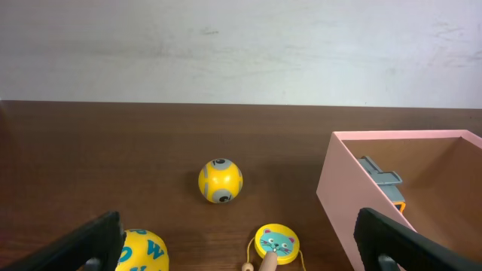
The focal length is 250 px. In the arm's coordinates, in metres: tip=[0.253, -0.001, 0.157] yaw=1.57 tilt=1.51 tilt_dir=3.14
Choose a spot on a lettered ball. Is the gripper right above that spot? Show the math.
Lettered ball: at (220, 183)
Going straight down, the gripper lands: below the image
Offset right in the image ≈ -0.021 m
Offset up in the image ≈ 0.169 m
Image right, in the arm's axes = (cos(yaw), sin(yaw)) = (cos(1.57), sin(1.57)) = (0.001, 1.000)
Image up, in the arm's axes = (-sin(yaw), cos(yaw)) = (-1.000, 0.001)
Move = offset right × image right + offset up × image up = -0.021 × (0.001, 1.000) + 0.169 × (-1.000, 0.001) = (-0.169, -0.021) m
New position = tip + move = (0.253, -0.001) + (-0.169, -0.021) = (0.084, -0.022) m
Length of the move = √((-0.169)² + (-0.021)²) = 0.170 m
Lined up (within 0.02 m)? 0.170 ≥ 0.02, so no
